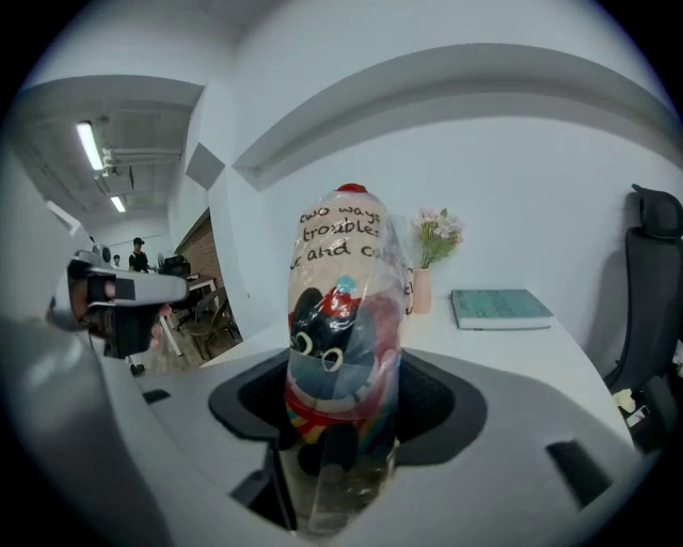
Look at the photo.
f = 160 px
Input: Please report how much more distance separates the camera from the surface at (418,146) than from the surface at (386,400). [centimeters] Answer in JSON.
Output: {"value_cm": 32.5}
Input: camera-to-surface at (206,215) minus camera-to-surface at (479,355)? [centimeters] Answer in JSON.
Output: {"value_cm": 102.3}
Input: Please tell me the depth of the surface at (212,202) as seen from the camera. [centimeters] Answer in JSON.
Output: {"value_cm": 84.6}
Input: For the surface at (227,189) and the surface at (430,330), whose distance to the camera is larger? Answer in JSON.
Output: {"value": "surface at (227,189)"}
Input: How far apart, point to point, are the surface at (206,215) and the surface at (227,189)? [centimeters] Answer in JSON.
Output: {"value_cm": 92.3}
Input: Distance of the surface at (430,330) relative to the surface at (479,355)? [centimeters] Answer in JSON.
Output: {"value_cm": 12.4}
